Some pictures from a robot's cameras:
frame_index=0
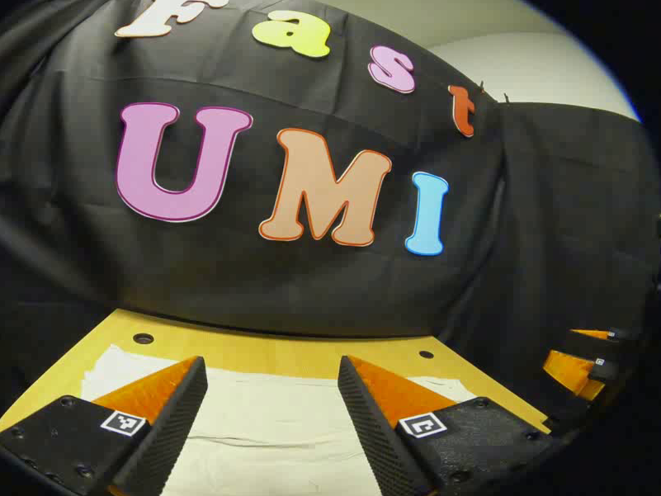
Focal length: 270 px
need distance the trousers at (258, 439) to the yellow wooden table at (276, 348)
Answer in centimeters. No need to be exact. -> 30 cm
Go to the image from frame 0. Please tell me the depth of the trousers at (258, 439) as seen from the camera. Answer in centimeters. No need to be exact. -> 28 cm
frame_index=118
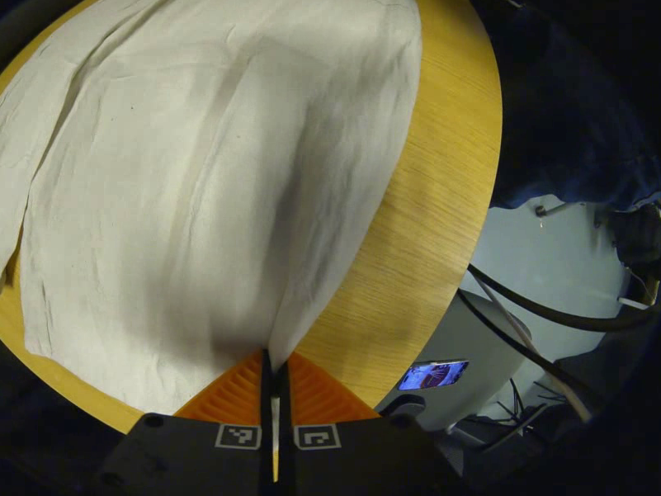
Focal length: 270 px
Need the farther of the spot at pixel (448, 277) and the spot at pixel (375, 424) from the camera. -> the spot at pixel (448, 277)
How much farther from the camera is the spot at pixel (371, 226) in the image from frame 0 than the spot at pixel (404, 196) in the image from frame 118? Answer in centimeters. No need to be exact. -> 49 cm
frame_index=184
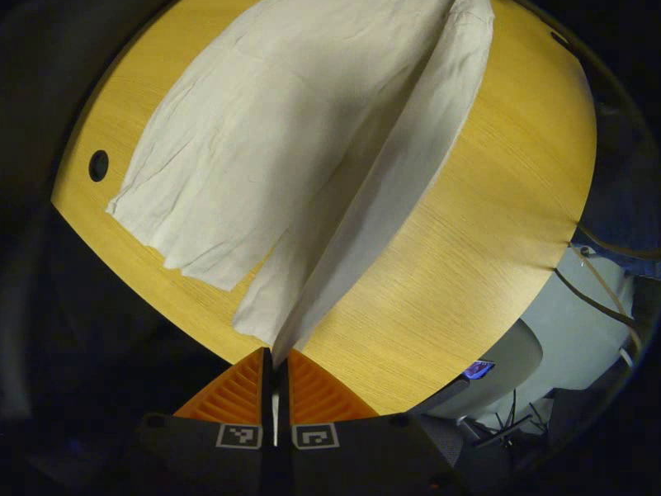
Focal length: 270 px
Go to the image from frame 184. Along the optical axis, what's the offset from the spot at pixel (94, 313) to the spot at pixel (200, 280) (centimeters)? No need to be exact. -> -15 cm
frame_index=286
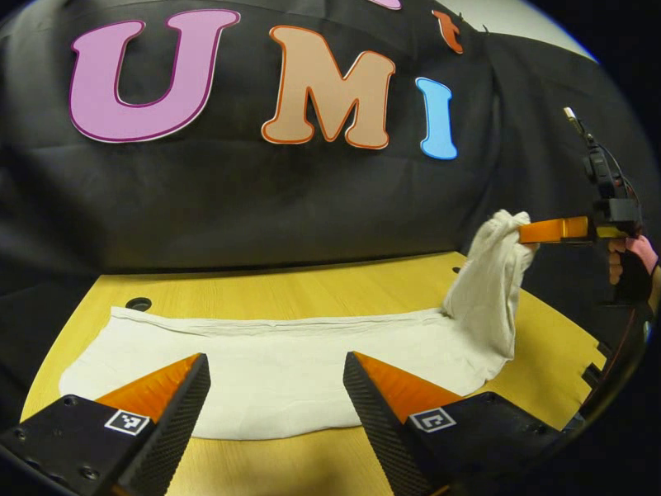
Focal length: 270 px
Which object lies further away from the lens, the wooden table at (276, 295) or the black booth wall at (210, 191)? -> the wooden table
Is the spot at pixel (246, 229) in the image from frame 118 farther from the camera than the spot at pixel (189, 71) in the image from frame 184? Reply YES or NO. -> NO
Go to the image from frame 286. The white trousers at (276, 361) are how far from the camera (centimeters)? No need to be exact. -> 34 cm
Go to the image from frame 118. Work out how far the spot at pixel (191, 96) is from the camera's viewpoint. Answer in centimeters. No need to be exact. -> 11 cm
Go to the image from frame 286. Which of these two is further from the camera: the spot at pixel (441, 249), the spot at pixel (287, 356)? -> the spot at pixel (441, 249)
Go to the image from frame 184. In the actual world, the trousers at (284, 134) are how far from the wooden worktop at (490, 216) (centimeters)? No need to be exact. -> 22 cm
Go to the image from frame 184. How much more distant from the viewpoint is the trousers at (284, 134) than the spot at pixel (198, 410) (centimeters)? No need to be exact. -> 15 cm
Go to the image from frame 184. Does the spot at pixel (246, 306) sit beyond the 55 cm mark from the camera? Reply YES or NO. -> NO
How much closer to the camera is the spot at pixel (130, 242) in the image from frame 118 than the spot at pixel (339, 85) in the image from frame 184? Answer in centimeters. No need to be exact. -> 8 cm
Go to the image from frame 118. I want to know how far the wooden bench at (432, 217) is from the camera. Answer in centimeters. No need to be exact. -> 14 cm
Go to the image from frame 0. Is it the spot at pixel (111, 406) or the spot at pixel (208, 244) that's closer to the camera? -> the spot at pixel (111, 406)
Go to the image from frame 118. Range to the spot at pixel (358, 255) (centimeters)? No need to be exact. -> 14 cm
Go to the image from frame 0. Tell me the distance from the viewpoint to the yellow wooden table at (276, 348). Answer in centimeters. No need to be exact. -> 57 cm
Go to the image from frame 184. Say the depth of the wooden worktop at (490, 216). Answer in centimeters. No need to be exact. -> 24 cm
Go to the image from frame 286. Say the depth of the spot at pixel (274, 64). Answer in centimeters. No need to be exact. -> 38 cm
